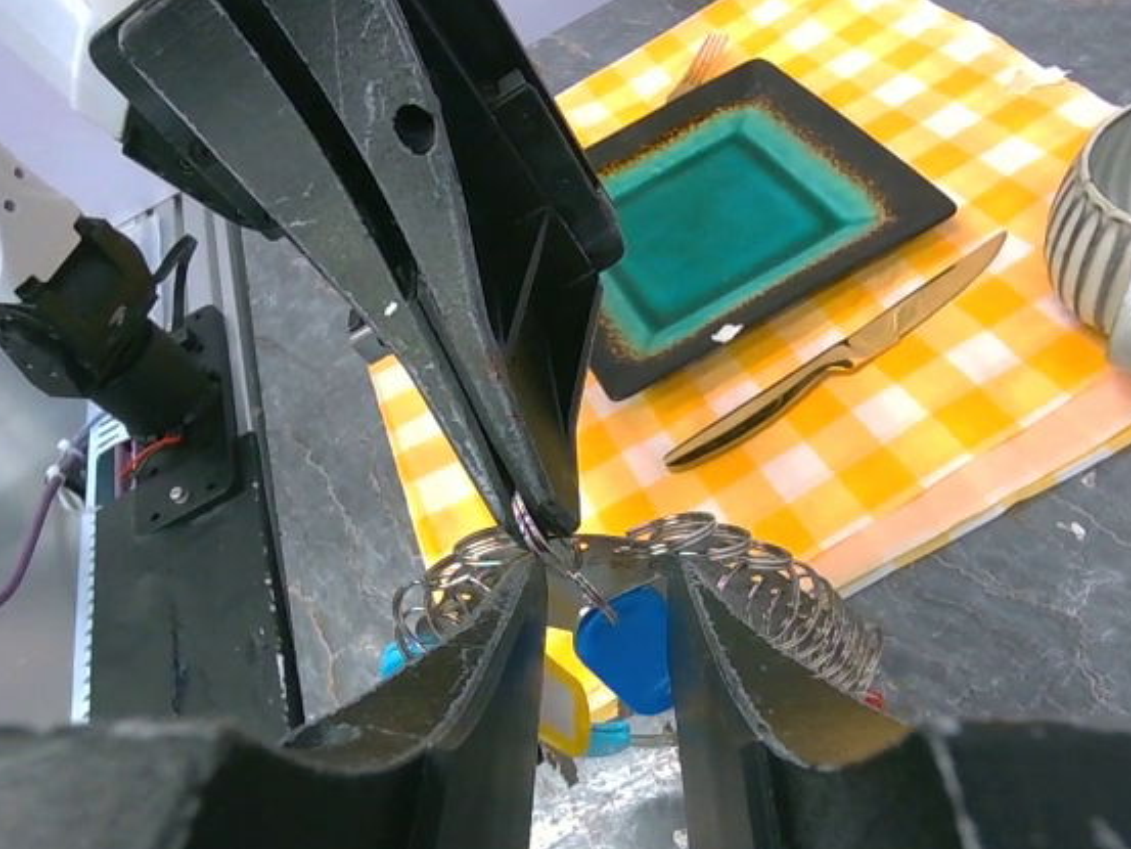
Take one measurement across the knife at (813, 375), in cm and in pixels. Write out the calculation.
True span ~ 20.1 cm
Edges: (673, 469), (997, 255)
Span in the image = sqrt((997 - 673)**2 + (469 - 255)**2) = 388 px
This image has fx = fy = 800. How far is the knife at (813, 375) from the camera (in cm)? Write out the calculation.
Depth = focal length * true span / span in the image = 800 * 20.1 / 388 = 41.4 cm
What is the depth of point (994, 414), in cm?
35.9
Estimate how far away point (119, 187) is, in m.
0.720
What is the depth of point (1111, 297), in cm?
32.8
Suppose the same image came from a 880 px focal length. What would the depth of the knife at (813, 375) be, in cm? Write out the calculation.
Depth = focal length * true span / span in the image = 880 * 20.1 / 388 = 45.6 cm
